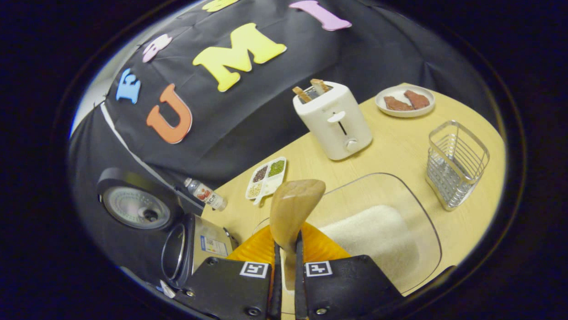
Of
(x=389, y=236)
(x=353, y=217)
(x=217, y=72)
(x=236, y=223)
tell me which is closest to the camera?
(x=389, y=236)

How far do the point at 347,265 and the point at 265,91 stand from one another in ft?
2.091

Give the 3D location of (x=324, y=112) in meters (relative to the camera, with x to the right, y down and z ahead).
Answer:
(0.075, -0.101, 0.258)

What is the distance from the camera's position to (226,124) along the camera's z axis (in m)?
0.619

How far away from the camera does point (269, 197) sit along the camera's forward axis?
413 mm

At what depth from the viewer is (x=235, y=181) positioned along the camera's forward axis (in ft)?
2.146

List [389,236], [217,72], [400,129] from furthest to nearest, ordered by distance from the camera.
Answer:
[217,72] → [400,129] → [389,236]

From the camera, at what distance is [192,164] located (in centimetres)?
71.4

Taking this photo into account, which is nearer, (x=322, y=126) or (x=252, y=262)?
(x=252, y=262)

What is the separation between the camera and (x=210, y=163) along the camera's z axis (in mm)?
717

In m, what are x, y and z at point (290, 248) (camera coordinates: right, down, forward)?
(0.005, 0.077, 0.094)

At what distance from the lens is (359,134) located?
0.283m

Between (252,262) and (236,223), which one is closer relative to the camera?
(252,262)

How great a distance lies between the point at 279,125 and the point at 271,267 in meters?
0.614

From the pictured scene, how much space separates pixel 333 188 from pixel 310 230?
20.6 cm

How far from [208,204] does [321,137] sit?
488 millimetres

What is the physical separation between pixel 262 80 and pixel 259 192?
49.4 centimetres

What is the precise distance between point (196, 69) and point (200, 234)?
740 millimetres

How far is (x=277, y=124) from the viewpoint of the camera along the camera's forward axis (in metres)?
0.625

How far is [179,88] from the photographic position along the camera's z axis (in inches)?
19.68

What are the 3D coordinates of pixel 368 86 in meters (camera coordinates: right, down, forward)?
(0.377, -0.379, 0.499)

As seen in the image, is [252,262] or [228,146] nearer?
[252,262]

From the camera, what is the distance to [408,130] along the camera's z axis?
0.835 feet
